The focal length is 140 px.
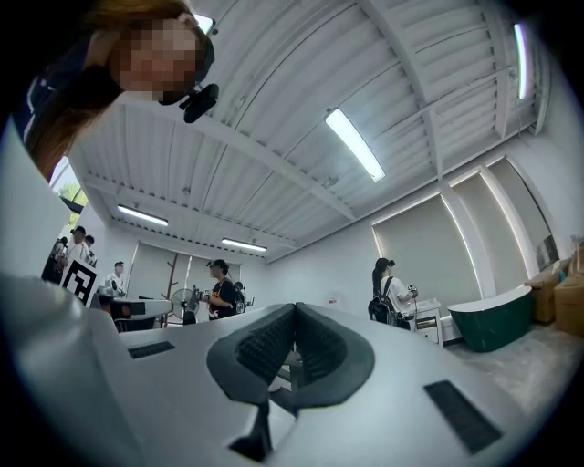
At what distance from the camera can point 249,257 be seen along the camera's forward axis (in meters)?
5.328

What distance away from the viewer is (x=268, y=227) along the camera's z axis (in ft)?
11.981

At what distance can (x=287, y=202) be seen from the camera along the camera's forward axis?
110.34 inches

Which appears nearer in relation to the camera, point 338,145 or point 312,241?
point 338,145

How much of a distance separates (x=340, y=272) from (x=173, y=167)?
411.9cm

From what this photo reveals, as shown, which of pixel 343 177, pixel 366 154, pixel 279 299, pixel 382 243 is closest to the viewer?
pixel 366 154

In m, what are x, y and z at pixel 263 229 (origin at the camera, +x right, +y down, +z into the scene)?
(-0.825, -0.101, 3.715)

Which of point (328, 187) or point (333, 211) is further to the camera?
point (333, 211)

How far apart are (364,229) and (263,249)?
2.797 meters

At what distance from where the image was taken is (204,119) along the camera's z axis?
120.5 centimetres

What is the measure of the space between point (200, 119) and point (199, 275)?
4595 millimetres

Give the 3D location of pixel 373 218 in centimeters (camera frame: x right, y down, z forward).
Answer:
(188.8, -34.5, 297.5)

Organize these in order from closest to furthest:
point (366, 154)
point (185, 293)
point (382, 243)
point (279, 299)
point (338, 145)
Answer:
point (366, 154) < point (338, 145) < point (382, 243) < point (185, 293) < point (279, 299)

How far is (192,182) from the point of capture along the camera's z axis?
2.124 metres

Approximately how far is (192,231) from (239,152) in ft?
10.218

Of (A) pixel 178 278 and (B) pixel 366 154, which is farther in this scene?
(A) pixel 178 278

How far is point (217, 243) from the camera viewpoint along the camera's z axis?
14.580ft

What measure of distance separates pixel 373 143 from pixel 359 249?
7.483ft

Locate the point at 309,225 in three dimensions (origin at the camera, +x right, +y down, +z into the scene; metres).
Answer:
(0.438, -0.197, 3.671)

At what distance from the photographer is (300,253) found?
451.2 cm

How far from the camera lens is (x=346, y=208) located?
2.909m

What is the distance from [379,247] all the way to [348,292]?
1.255m

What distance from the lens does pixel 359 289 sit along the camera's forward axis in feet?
9.228
